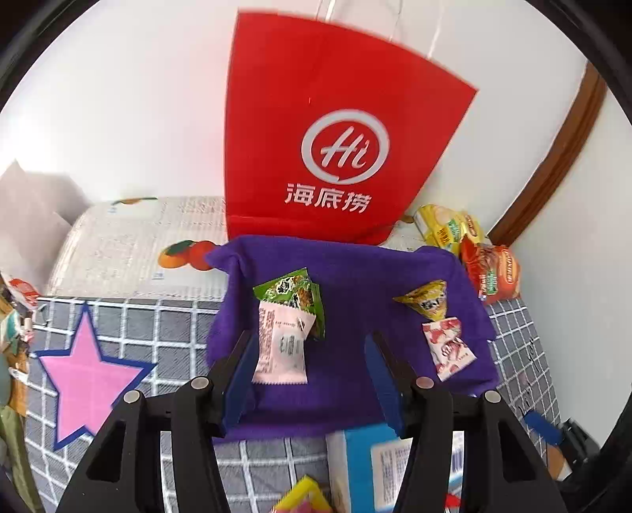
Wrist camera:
What's the depth to the purple towel seen at 355,272?
Answer:
Approximately 30.7 centimetres.
distance camera the point at 143,148
Answer:
Somewhere near 25.0 centimetres.
40 centimetres — is the point at 284,278 closer than that to the camera?
Answer:
Yep.
distance from camera to the point at 470,324?
Answer:
The camera is 28.6 centimetres from the point at 470,324.
